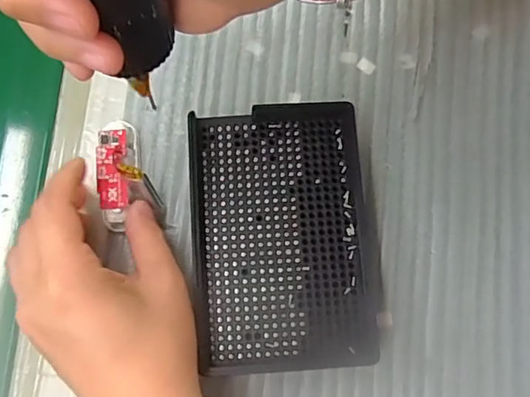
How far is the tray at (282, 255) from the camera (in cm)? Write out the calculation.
Edge pixels: (282, 104), (282, 371)
Physical size: about 14.5 cm
Size in the image = 371 - 104 = 267 px
Focal length: about 530 px
Distance = focal length * physical size / size in the image = 530 * 14.5 / 267 = 28.8 cm
